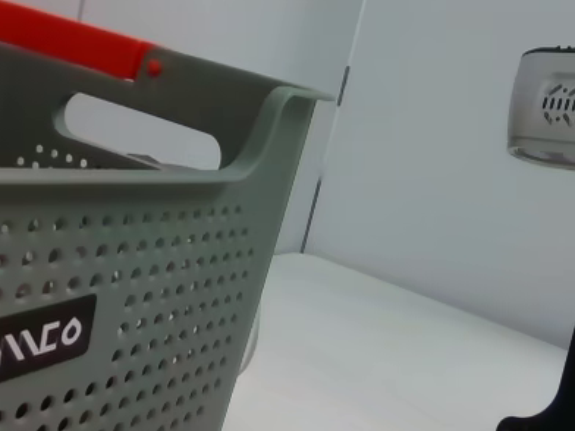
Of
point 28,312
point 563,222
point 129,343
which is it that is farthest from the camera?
point 563,222

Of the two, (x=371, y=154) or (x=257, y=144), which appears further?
(x=371, y=154)

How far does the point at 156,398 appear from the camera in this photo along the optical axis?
357mm

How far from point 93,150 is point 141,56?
5.9 cm

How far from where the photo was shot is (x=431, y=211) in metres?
0.913

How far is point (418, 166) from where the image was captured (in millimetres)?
915

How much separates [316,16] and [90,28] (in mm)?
383

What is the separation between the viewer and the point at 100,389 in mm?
322

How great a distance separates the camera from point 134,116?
708 mm

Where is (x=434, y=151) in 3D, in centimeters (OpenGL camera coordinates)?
(15.1, 6.5, -90.5)

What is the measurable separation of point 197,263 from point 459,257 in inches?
23.08

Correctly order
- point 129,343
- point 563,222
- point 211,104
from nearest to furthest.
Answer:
1. point 129,343
2. point 211,104
3. point 563,222

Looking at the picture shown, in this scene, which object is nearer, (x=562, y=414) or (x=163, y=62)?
(x=562, y=414)

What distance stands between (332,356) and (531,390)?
0.545 feet

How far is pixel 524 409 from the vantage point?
2.132 feet

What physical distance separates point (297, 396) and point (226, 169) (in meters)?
0.269

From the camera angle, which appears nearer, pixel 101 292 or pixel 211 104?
pixel 101 292

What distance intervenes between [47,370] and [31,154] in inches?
9.77

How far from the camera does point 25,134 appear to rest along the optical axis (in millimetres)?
518

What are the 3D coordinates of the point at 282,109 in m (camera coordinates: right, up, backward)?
(-0.002, 0.043, -0.356)

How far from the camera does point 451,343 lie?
2.527 ft

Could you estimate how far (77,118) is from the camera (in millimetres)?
661

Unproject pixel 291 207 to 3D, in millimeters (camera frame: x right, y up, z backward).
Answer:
(4, 8, -941)
